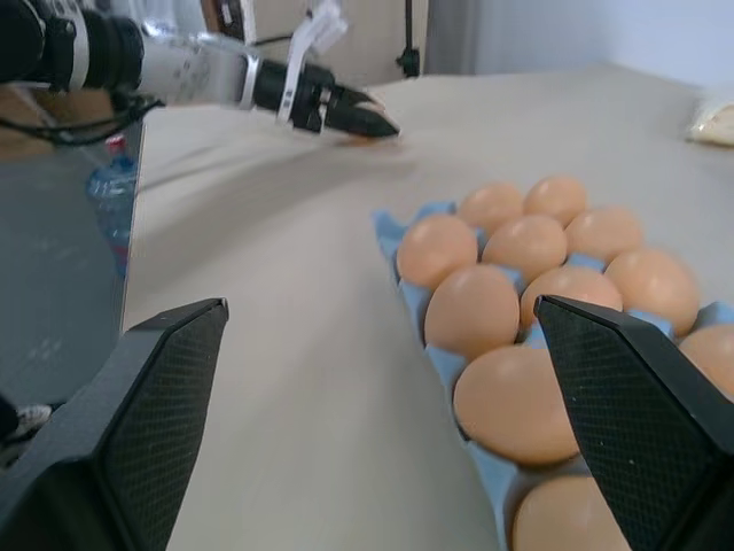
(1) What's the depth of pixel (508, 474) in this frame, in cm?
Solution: ~14.7 cm.
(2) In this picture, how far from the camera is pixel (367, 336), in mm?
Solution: ~247 mm.
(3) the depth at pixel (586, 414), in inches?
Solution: ~3.3 in.
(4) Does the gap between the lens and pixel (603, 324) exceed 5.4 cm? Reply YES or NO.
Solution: YES.
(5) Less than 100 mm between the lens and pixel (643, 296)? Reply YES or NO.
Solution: NO.
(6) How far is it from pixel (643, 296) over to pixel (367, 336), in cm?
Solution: ~13.5 cm.
